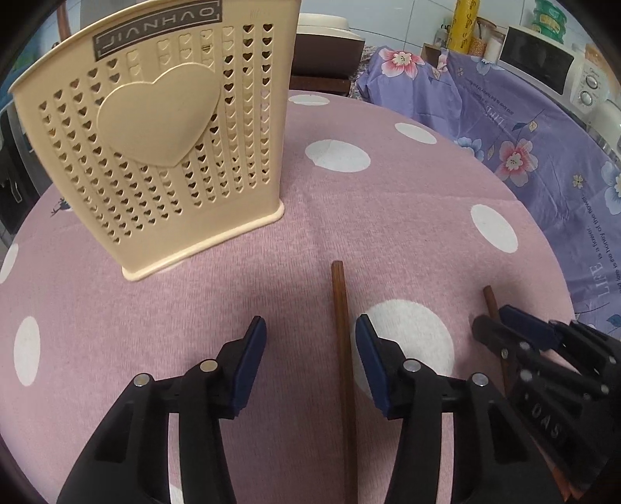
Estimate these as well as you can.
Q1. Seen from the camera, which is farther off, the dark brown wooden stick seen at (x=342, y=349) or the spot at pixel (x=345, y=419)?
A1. the dark brown wooden stick seen at (x=342, y=349)

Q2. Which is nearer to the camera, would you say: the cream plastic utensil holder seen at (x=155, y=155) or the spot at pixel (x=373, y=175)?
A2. the cream plastic utensil holder seen at (x=155, y=155)

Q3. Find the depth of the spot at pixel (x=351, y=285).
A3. 145 millimeters

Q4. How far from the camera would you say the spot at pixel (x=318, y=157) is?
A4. 225 millimeters

